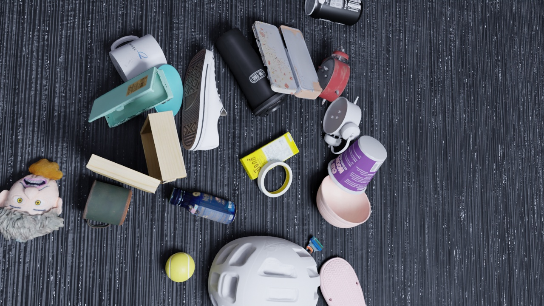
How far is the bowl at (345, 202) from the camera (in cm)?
102.7
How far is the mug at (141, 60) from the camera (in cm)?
89.0
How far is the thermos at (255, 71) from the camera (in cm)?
97.3
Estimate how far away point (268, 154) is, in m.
1.00
